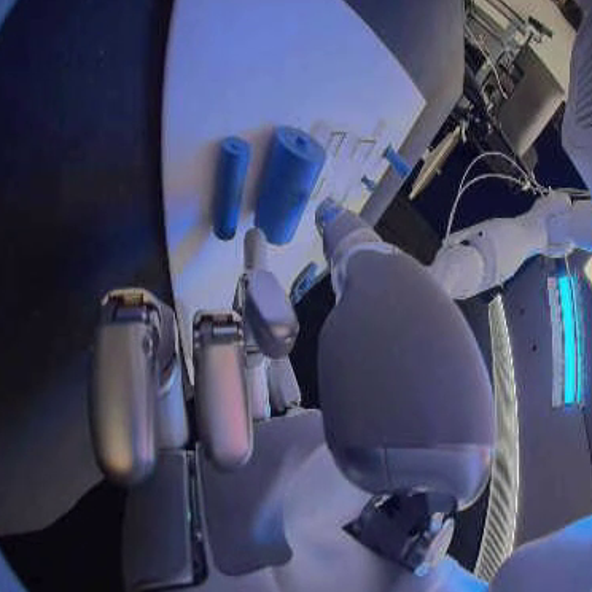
**Please tell me the depth of the thick cylinder at [290, 183] as seen from the camera.**
Looks like 11.4 cm.

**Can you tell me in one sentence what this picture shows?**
A robot hand with metallic grey fingers is reaching toward blue cylinders on a pale tabletop.

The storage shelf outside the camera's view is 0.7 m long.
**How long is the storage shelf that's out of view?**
0.7 m

**I want to know how far the point at [233, 186] is from the thick cylinder at [290, 183].**
Roughly 3.2 cm.

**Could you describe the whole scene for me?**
A robot hand with smooth grey segments fills the lower part of the view, next to a pale table holding blue cylinders and some clear pieces. A white robotic arm with a cable is on the right, near a glowing cyan light strip. More equipment can be seen in the upper right, and the area to the left is dark.

**Quick sanity check: point [486, 307] more than 100 cm out from the camera?**
Yep

**depth of the point at [233, 186]**
It's 10.0 cm away.

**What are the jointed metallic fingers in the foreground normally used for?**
Gripping and handling objects.

